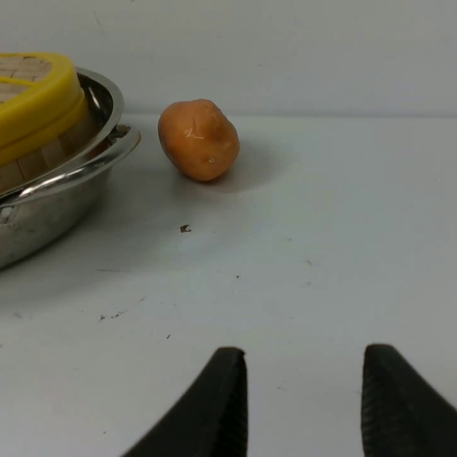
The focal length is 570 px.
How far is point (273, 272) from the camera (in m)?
0.383
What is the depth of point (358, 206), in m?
0.441
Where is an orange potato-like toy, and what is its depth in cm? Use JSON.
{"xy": [197, 132], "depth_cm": 44.4}
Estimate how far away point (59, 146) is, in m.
0.382
